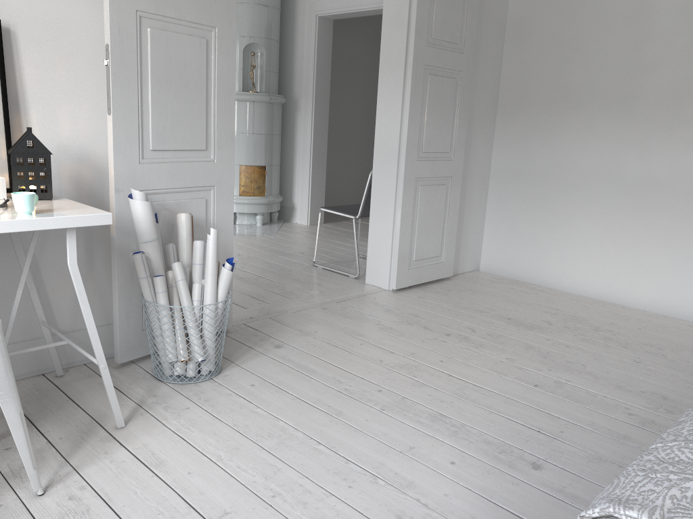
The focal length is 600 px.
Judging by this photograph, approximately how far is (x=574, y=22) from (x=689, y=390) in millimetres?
2625

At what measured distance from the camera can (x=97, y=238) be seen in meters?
2.59

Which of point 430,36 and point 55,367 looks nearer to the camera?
point 55,367

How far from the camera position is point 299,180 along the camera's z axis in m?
6.47

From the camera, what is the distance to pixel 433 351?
3024mm

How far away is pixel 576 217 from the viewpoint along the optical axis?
427 centimetres

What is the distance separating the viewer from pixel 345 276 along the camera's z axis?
442 centimetres

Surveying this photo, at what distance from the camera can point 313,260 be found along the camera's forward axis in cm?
469

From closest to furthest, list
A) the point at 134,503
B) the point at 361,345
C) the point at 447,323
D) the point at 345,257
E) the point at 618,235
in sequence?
the point at 134,503 < the point at 361,345 < the point at 447,323 < the point at 618,235 < the point at 345,257

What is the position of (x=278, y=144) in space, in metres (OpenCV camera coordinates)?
(-0.71, -1.18, 6.27)

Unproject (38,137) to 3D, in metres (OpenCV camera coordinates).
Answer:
(-1.20, -0.47, 2.34)

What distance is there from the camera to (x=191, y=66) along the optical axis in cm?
264

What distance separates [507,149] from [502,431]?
2.84 meters

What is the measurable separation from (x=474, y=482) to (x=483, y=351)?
120 centimetres

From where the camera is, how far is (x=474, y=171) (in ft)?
15.0

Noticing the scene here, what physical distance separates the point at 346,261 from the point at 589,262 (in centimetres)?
184

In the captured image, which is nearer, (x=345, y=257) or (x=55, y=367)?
(x=55, y=367)

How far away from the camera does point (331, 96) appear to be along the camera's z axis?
7445mm

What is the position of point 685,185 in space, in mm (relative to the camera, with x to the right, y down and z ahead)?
(2122, -451, 3759)

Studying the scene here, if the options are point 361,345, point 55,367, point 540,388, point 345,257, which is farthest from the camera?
point 345,257

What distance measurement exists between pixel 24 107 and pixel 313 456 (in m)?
1.69

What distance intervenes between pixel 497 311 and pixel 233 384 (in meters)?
1.89

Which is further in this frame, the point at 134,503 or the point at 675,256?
the point at 675,256
